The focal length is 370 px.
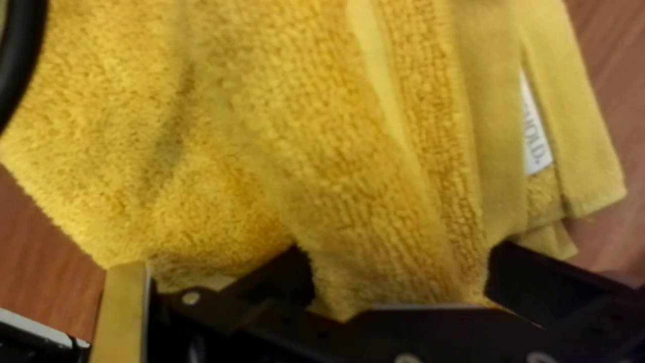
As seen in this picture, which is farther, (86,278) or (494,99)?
(86,278)

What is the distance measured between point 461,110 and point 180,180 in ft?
0.298

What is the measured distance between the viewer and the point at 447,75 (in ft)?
0.356

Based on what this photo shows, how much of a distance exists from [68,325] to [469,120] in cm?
17.3

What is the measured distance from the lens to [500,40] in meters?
0.114

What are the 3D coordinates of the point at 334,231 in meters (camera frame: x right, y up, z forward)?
(0.003, -0.015, 0.111)

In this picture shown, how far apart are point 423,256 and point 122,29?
11.4 centimetres

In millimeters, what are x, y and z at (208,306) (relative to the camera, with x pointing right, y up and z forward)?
(-28, -30, 90)

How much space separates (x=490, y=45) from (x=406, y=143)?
0.040 metres

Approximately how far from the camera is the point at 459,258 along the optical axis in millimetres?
121

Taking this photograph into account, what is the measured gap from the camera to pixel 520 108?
0.119m

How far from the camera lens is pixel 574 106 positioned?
12.3 cm

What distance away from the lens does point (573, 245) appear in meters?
0.138

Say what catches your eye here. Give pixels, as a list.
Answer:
- cloth towel (303, 136)

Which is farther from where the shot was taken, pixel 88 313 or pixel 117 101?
pixel 88 313

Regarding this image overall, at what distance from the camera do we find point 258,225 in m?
0.121

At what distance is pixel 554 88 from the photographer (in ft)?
0.398
